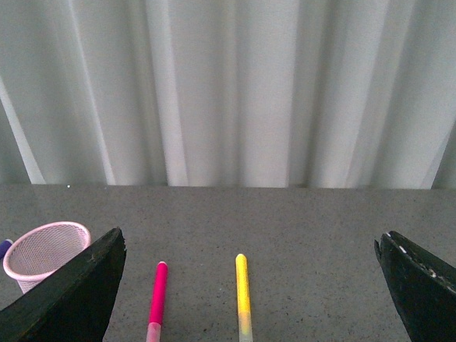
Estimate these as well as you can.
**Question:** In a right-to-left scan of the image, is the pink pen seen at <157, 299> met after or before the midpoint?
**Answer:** after

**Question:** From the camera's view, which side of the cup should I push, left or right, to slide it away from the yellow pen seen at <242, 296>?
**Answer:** right

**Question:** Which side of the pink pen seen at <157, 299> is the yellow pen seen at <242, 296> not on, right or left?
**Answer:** left

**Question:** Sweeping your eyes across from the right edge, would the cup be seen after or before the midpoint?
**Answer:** after

